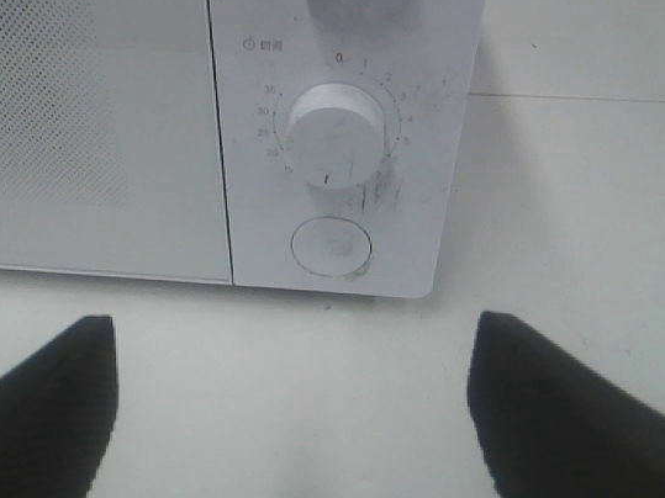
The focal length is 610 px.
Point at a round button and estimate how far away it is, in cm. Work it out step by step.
Pixel: (331, 247)
Edges: (291, 247), (370, 247)
Size in pixels = 370 - 291 = 79 px
Actual size ≈ 3.5 cm
Distance = focal length · actual size / size in pixels = 610 · 3.5 / 79 = 27.0 cm
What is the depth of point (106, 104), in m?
0.245
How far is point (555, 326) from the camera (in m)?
0.301
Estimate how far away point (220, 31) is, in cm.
21.9
